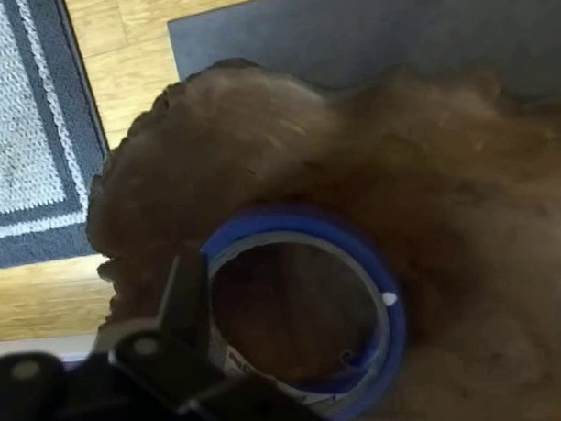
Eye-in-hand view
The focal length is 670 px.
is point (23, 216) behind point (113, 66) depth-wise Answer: yes
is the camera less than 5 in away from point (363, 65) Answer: no
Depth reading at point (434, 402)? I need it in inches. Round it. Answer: roughly 11 in
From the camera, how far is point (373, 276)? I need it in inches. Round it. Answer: roughly 10 in
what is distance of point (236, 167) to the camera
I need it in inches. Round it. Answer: roughly 11 in
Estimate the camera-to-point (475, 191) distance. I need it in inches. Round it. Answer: roughly 10 in
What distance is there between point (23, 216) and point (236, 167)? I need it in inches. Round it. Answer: roughly 51 in
